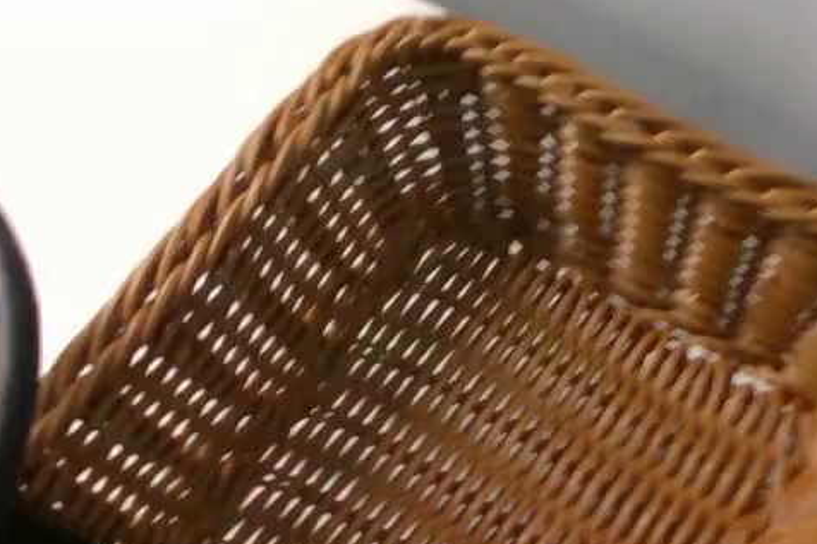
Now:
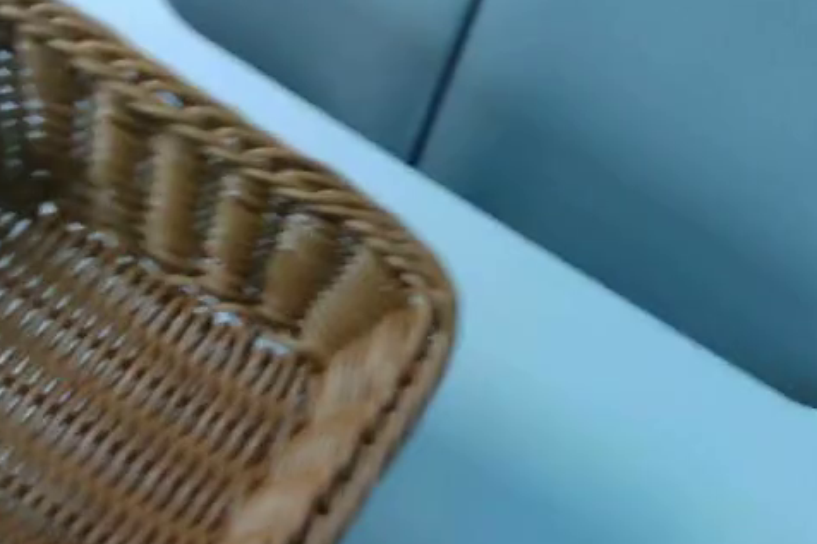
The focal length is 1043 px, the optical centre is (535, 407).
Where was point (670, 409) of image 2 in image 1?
out of view
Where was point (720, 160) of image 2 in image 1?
out of view
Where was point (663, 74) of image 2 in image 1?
out of view
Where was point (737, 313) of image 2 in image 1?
out of view
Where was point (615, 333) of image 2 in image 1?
out of view
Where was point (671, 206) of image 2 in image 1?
out of view
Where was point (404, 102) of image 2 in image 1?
out of view
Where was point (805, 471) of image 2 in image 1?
out of view
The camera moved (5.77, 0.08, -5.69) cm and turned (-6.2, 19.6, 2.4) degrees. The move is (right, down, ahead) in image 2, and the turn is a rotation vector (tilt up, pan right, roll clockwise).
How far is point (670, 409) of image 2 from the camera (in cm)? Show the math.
In image 1: out of view, so can't triangulate
Depth by eye ≈ 48.4 cm
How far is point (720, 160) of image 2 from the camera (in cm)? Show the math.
In image 1: out of view, so can't triangulate
Depth by eye ≈ 46.4 cm
